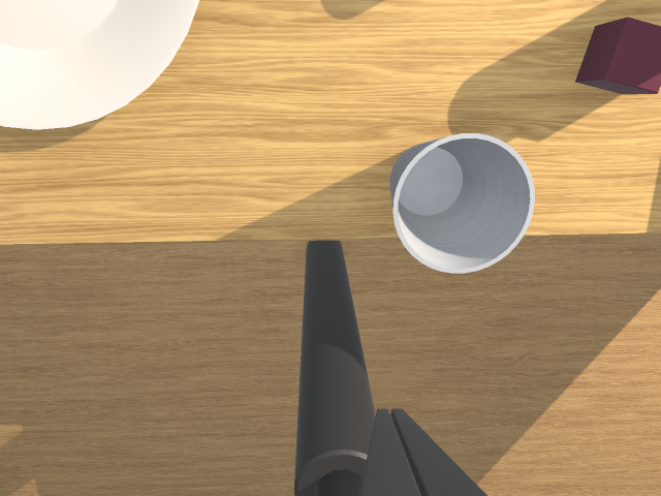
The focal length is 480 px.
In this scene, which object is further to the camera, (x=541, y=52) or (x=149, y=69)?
(x=541, y=52)

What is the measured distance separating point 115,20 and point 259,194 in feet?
0.52

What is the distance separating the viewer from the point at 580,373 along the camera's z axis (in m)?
1.31

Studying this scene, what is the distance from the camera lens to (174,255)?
1.17 metres

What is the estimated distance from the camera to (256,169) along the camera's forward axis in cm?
37.9

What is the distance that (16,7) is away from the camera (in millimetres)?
336

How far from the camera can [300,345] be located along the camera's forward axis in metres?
1.26

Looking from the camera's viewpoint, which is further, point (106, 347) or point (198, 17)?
point (106, 347)

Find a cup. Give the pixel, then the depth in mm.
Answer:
[461, 202], 378 mm

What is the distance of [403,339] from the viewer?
49.64 inches

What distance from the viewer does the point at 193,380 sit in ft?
4.18

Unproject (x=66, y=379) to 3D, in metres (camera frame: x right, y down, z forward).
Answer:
(-0.697, 0.348, 1.262)

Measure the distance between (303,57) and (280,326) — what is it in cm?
95.3

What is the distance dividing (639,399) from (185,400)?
1.26m

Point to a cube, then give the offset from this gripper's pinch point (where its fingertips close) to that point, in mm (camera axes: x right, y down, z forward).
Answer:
[623,58], offset (181, -183, 172)

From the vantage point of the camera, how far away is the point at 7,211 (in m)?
0.38

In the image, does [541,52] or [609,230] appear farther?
[609,230]

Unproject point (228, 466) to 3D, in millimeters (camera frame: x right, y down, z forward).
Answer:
(-290, 622, 1359)

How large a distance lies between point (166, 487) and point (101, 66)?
1.35 metres
